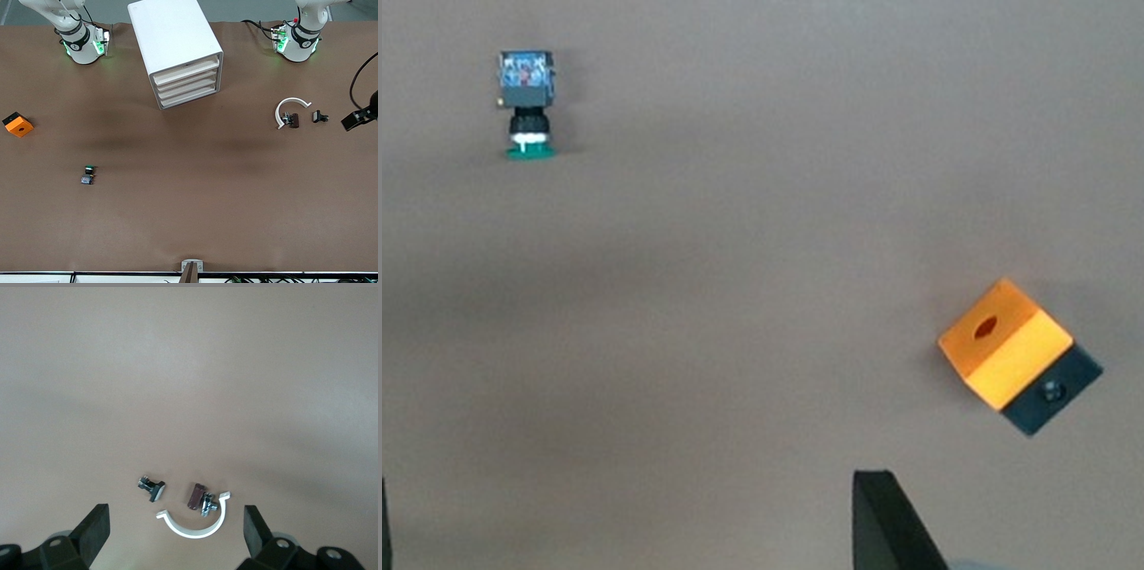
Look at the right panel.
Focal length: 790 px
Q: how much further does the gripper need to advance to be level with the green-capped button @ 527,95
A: around 0.418 m
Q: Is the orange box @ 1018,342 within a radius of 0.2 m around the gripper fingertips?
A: no
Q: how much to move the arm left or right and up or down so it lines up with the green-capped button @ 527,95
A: left 0.089 m / up 0.087 m
